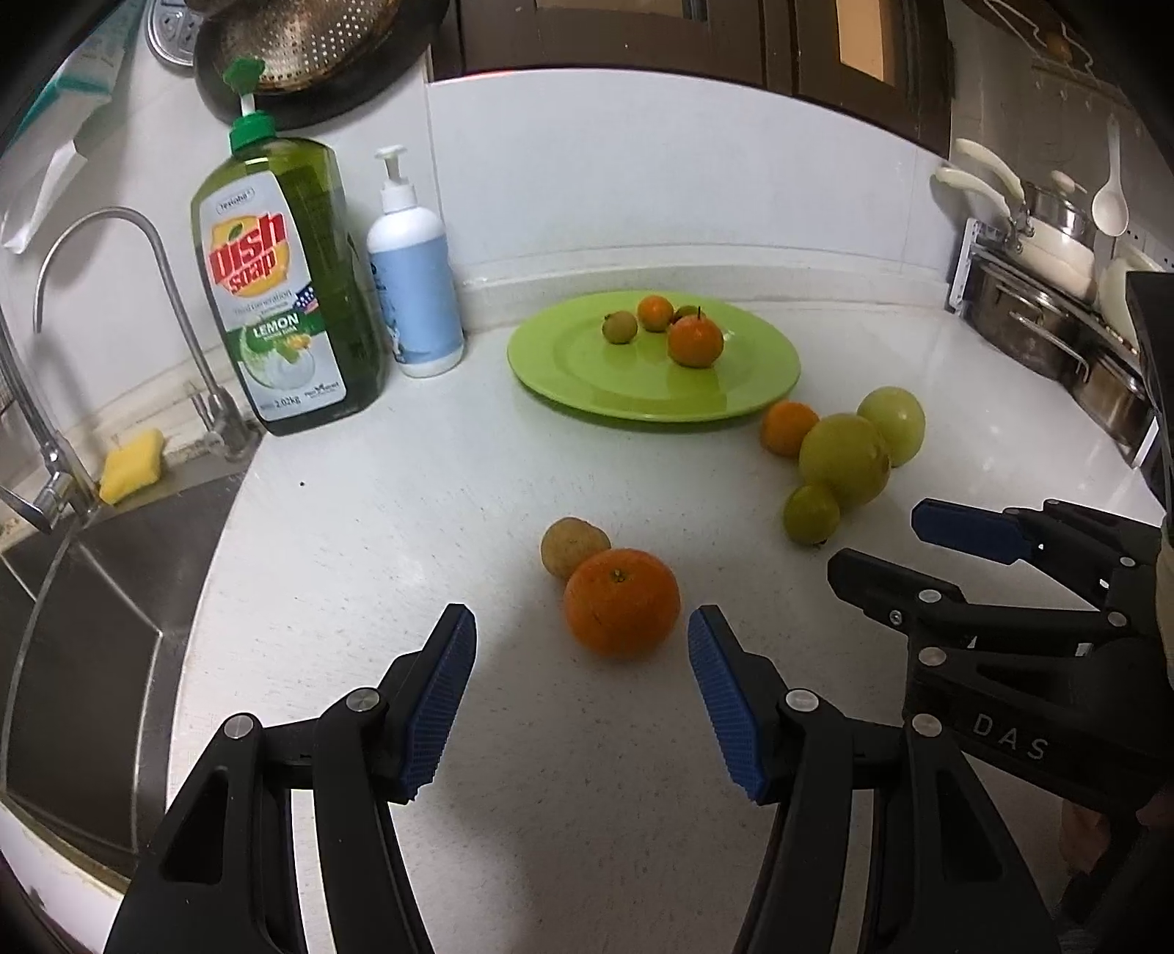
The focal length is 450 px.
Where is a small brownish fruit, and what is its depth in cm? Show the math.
Position in the image: (569, 543)
Edge pixels: (543, 566), (593, 526)
Span in pixels = √((593 - 543)² + (566 - 526)²) = 64 px
Actual span ≈ 2.7 cm
Depth = focal length × actual span / span in pixels = 450 × 2.7 / 64 = 19.0 cm
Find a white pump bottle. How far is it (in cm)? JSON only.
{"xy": [414, 279], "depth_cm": 28.0}
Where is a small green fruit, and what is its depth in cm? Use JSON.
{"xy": [809, 511], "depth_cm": 18.9}
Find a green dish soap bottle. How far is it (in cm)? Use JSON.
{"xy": [290, 287], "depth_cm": 22.6}
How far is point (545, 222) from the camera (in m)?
0.359
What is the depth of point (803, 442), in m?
0.213
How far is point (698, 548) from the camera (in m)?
0.206
